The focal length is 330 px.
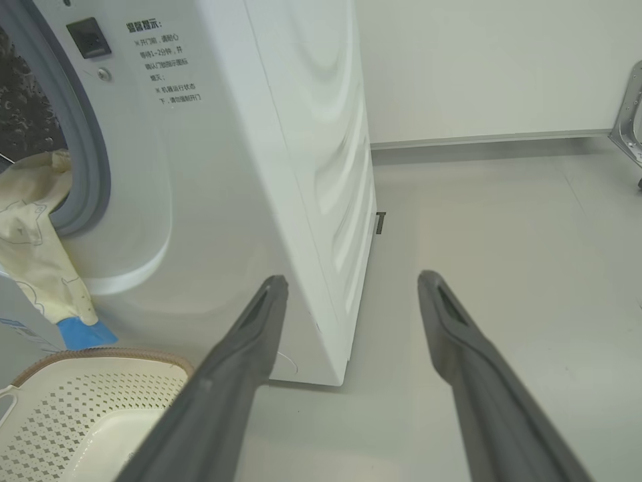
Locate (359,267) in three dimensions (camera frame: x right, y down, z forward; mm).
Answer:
(66, 46, 566)

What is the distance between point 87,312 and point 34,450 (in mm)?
235

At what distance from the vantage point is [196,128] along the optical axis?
0.229 metres

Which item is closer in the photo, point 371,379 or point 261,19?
point 261,19

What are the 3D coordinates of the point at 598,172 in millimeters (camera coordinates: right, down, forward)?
(686, -170, 750)

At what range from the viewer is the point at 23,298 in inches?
19.46

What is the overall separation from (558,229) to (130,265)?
74.8 cm

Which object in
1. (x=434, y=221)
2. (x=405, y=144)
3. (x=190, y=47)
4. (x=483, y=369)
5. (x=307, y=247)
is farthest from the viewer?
(x=405, y=144)

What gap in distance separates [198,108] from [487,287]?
1.784 feet

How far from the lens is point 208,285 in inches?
14.13

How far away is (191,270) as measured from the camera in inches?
13.62

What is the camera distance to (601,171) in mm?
751

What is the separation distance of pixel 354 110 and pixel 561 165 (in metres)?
0.633

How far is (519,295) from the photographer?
1.789 ft

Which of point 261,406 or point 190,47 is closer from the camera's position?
point 190,47

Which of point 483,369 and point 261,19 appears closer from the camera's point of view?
point 483,369

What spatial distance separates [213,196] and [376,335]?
0.381 meters

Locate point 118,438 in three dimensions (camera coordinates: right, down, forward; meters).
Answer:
(-0.306, 0.297, 0.519)

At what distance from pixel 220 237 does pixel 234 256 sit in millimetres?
23

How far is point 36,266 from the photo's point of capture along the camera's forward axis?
1.370ft

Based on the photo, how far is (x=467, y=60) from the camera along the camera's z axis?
0.723 meters

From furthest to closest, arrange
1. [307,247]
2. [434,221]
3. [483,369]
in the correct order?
[434,221]
[307,247]
[483,369]

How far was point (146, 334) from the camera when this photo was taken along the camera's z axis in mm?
479
